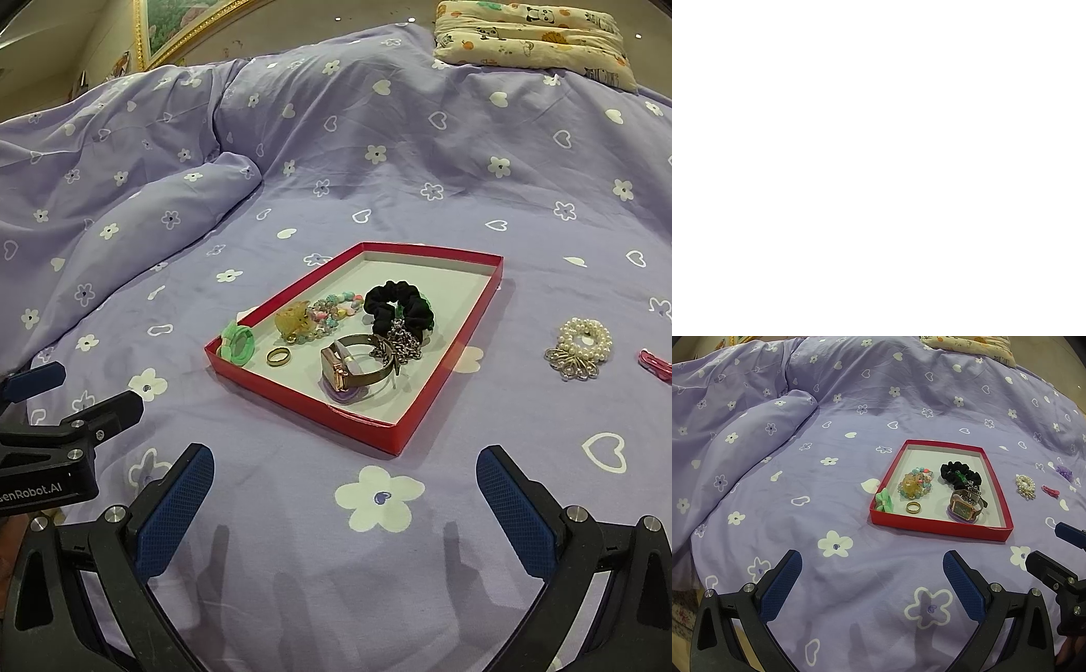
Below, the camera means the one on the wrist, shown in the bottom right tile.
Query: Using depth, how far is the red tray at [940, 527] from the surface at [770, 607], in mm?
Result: about 204 mm
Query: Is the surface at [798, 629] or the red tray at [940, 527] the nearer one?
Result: the surface at [798, 629]
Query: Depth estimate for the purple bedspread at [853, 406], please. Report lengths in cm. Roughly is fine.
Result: about 56 cm
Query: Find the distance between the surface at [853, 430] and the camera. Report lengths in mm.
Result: about 512 mm
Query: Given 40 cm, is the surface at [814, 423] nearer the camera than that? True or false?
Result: false
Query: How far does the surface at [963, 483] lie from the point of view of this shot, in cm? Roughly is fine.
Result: about 28 cm
